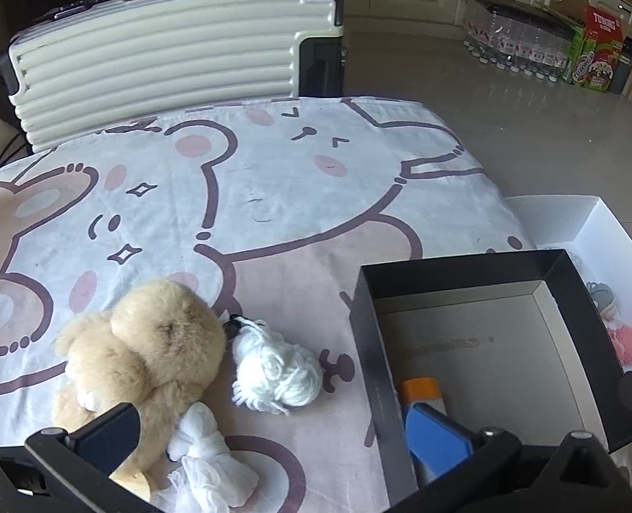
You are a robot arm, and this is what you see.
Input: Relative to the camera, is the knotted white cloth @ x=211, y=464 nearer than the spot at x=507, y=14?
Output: Yes
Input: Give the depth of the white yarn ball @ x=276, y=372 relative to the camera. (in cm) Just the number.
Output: 25.5
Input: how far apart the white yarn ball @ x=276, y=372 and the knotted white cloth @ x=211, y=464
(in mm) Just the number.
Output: 74
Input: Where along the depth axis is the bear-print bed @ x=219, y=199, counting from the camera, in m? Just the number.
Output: 0.427
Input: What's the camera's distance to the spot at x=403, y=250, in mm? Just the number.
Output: 392
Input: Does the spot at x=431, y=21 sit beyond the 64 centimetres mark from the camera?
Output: Yes
